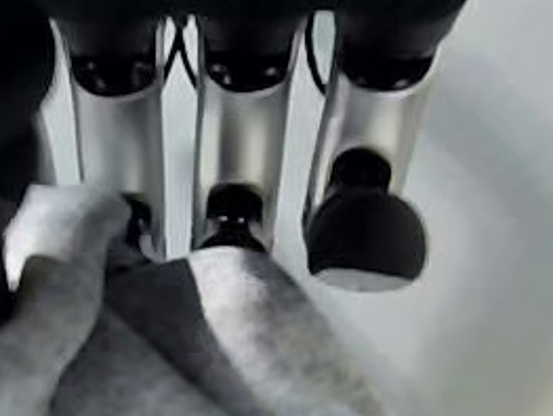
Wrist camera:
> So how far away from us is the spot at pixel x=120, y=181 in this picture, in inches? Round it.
I'd say 5 inches.
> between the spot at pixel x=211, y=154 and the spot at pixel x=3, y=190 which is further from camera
I think the spot at pixel x=211, y=154.
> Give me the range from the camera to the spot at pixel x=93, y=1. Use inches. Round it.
It's roughly 3 inches from the lens.
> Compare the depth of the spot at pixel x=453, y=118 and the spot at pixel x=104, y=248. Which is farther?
Farther: the spot at pixel x=453, y=118
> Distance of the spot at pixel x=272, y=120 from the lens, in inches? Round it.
5 inches, roughly.
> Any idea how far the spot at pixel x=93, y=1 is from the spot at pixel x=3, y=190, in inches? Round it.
~1 inch
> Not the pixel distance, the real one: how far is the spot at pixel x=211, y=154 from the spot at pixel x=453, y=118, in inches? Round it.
Around 3 inches.
